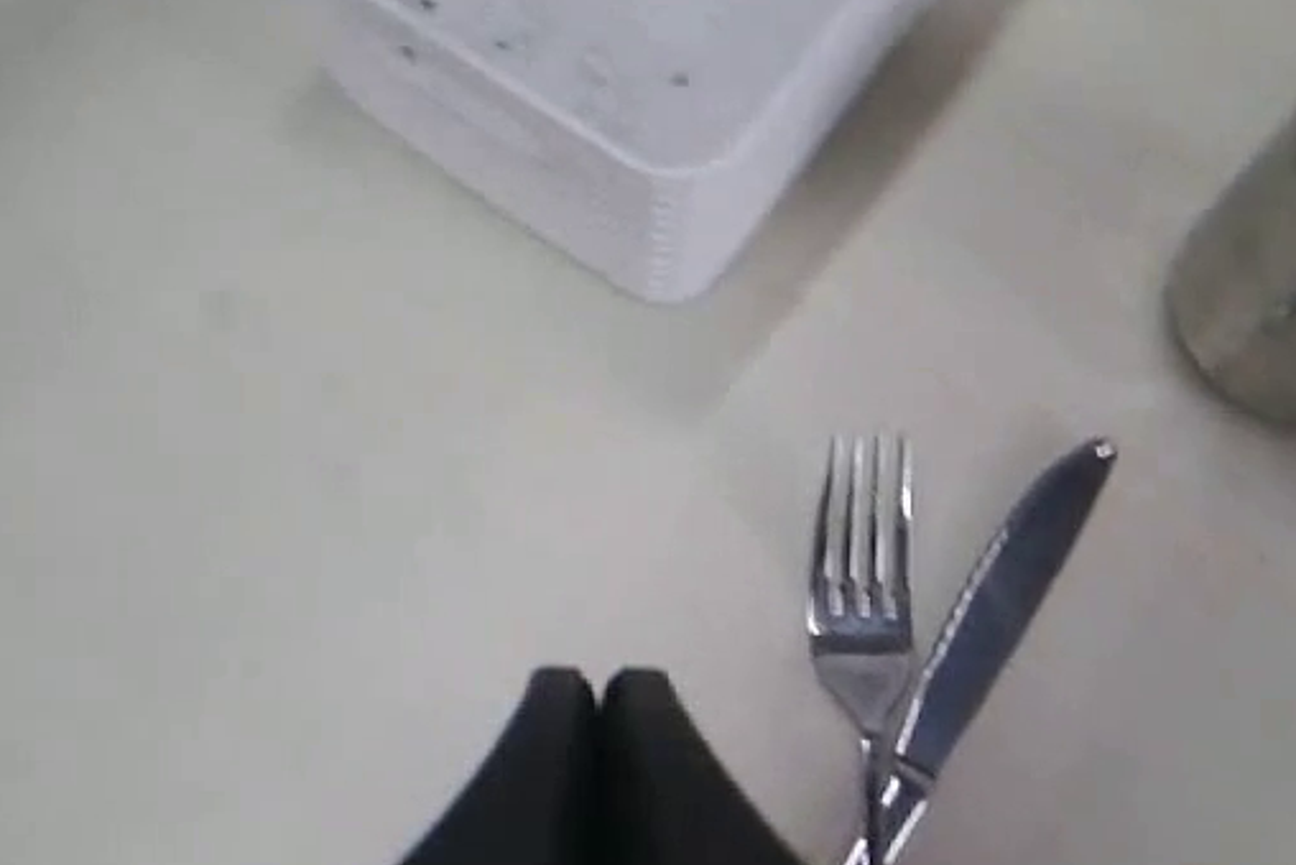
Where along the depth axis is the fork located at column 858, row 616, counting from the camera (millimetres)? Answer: The fork located at column 858, row 616 sits about 324 mm away.
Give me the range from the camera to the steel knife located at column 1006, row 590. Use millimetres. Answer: The depth is 323 mm.
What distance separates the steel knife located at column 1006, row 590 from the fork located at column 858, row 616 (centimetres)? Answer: About 3.8 cm apart.
